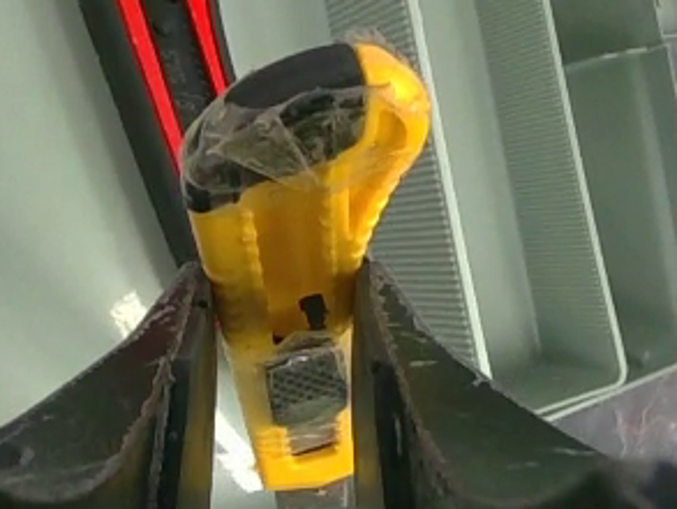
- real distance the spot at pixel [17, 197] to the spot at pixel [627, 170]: 14.8 inches
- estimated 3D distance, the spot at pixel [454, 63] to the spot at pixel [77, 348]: 8.3 inches
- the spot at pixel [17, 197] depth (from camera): 8.7 inches
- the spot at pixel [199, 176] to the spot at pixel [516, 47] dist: 10.9 inches
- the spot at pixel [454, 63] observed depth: 14.7 inches
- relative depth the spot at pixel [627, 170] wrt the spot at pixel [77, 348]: 11.0 inches
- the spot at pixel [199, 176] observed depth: 4.7 inches
